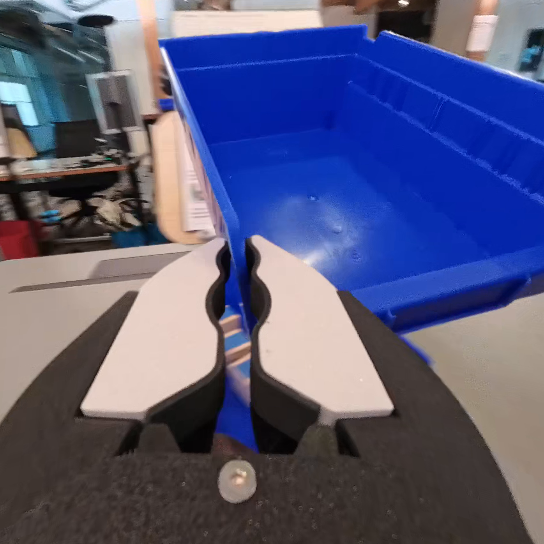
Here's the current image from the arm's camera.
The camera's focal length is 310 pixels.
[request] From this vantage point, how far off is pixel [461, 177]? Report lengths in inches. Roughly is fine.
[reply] I'd estimate 10 inches.
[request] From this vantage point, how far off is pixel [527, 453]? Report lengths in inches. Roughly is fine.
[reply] I'd estimate 13 inches.
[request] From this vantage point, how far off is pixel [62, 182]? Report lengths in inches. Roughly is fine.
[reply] I'd estimate 88 inches.
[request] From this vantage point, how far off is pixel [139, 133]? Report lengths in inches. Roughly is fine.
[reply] I'd estimate 159 inches.
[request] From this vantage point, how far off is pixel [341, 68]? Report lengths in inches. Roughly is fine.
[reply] I'd estimate 13 inches.
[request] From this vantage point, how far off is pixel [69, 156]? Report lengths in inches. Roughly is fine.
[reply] I'd estimate 110 inches.
